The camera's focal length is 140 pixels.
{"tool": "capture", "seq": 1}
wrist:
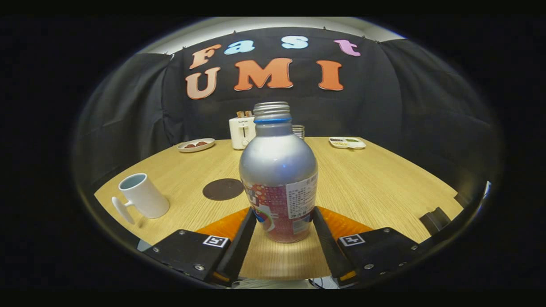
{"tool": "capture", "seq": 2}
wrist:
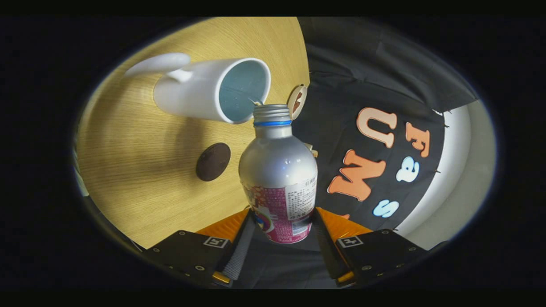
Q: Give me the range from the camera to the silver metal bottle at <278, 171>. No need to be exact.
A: 0.10 metres
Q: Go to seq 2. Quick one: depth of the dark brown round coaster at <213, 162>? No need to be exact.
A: 0.28 metres
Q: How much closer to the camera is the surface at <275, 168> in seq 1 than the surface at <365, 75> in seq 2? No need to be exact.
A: 0.58 metres
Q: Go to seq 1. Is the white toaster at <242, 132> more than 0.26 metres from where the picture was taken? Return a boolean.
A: True
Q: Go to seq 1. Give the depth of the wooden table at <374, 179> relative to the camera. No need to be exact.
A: 0.29 metres
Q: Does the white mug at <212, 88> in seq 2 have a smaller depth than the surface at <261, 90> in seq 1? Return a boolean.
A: True
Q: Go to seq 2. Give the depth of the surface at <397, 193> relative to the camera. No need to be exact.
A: 0.64 metres
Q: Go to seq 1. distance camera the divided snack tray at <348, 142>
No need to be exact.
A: 0.63 metres
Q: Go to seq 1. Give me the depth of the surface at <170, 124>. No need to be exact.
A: 0.90 metres
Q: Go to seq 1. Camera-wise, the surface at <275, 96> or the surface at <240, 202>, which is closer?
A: The surface at <240, 202>
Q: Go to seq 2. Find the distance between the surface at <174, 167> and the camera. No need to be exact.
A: 0.19 metres
